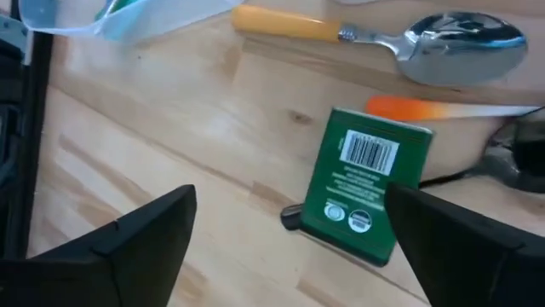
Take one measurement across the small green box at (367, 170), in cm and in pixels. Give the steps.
Physical span ≈ 8.0 cm
Endpoints: (344, 249), (383, 119)
Apparent span = √((383 - 344)² + (249 - 119)²) = 136 px
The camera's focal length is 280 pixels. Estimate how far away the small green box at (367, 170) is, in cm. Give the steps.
Distance from the camera = focal length · physical span / apparent span = 280 · 8.0 / 136 = 16.5 cm
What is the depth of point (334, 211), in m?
0.17
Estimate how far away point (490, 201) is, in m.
0.16
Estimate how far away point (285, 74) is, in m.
0.21
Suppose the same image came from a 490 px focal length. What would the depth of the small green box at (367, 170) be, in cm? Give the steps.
Distance from the camera = focal length · physical span / apparent span = 490 · 8.0 / 136 = 28.8 cm
